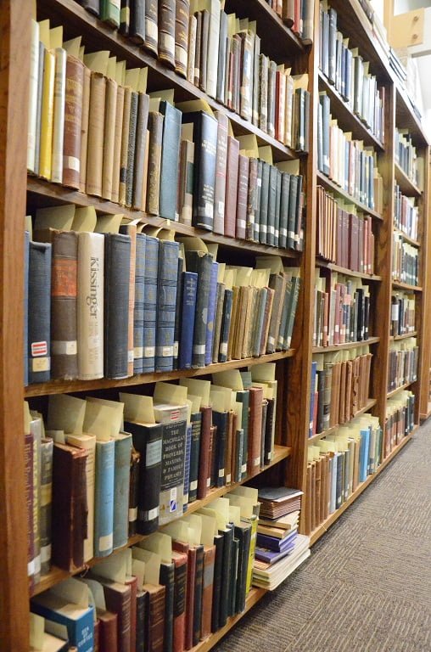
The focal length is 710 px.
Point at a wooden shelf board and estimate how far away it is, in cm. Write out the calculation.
Pixel: (116, 209)
Edges: (27, 186), (297, 257)
Size in the image = √((297 - 27)² + (257 - 186)²) = 279 px
Physical size ≈ 49.6 cm
Distance from the camera = focal length · physical size / size in the image = 710 · 49.6 / 279 = 126.2 cm
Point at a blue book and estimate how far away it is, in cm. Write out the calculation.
Pixel: (25, 306)
Edges: (25, 231), (25, 385)
Size in the image = 385 - 231 = 154 px
Physical size ≈ 24.3 cm
Distance from the camera = focal length · physical size / size in the image = 710 · 24.3 / 154 = 112.0 cm
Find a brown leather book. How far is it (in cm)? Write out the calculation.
Pixel: (64, 301)
Edges: (60, 232), (65, 379)
Size in the image = √((65 - 60)² + (379 - 232)²) = 147 px
Physical size ≈ 24.7 cm
Distance from the camera = focal length · physical size / size in the image = 710 · 24.7 / 147 = 119.3 cm
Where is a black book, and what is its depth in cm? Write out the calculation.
Pixel: (117, 305)
Edges: (115, 378), (117, 233)
Size in the image = √((117 - 115)² + (378 - 233)²) = 145 px
Physical size ≈ 25.5 cm
Distance from the camera = focal length · physical size / size in the image = 710 · 25.5 / 145 = 124.9 cm
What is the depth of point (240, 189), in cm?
165.6
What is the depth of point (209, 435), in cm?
155.9
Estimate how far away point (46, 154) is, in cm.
115.9
